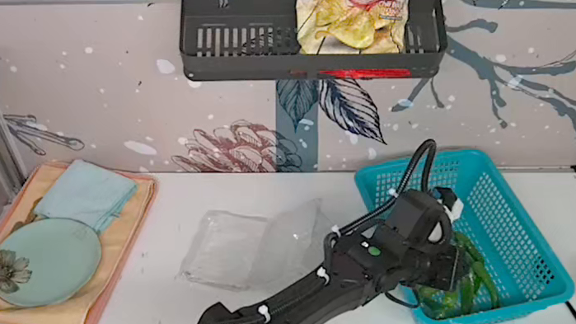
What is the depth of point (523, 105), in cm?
114.7
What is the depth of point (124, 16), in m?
1.012
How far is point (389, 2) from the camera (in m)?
0.863
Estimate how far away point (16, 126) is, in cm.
117.8
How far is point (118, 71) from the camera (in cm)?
108.3
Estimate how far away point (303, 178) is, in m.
1.255
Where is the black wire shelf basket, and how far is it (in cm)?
(222, 39), 94.9 cm
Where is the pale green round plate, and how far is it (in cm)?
(63, 256), 108.6 cm
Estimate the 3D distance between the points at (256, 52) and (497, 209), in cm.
51.6
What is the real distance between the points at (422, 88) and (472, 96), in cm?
9.9
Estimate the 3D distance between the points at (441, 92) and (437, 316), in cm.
46.5
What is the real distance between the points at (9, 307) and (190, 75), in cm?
49.8
